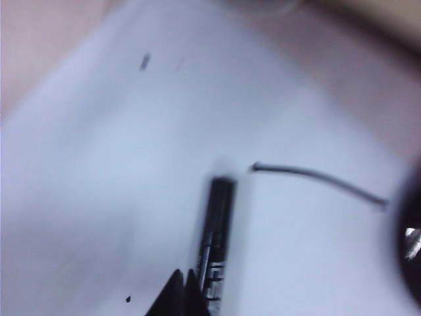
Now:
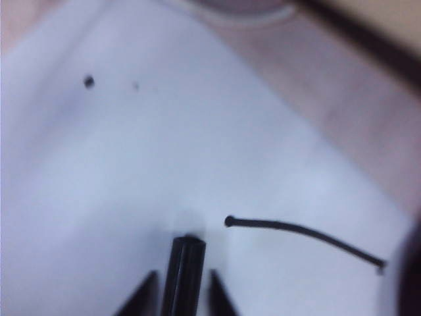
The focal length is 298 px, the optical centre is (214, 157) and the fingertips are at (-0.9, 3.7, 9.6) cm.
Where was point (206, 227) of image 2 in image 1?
[237, 170]
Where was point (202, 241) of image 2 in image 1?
[235, 178]
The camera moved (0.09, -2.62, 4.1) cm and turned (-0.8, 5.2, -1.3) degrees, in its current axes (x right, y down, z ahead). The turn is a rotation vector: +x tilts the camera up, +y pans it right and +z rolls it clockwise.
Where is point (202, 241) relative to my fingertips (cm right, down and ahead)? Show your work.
In image 1: (235, 178)
Lens distortion: small
With the camera's turn undone = (235, 178) rotated by (0.8, -5.2, 1.3) degrees = (207, 174)
Shift in y = 174 - 241 = -67 px
Pixels from centre = 174 - 157 = 17 px
Depth = (focal length * move down - pixels from centre * move ahead) / shift = (298 * (-2.62) - 17 * 4.1) / (-67) = (-780.76 - 69.7) / (-67) = -850.46 / (-67) = 12.7 cm
Right of the camera = (x - centre x) * depth / focal length = (202 - 214) * 12.7 / 298 = -0.5 cm
Down from the camera = (y - centre y) * depth / focal length = (241 - 157) * 12.7 / 298 = 3.6 cm
Offset = (right, down, depth) - fingertips = (-0.5, 3.6, 12.7) - (-0.9, 3.7, 9.6) = (0.4, -0.1, 3.1) cm
Is that point where the fingertips would close? no
